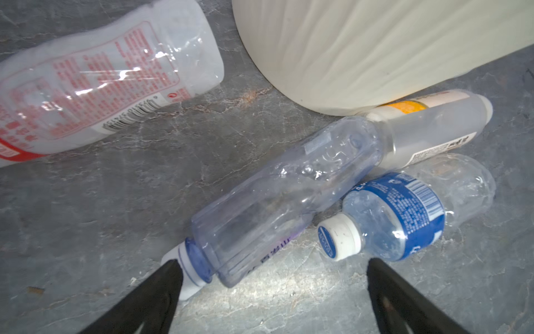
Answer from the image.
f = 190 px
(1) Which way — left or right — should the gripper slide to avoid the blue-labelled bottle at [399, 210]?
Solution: left
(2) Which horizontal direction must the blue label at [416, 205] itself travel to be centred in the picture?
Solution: left
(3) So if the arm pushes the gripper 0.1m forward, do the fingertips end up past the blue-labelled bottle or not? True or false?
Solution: true
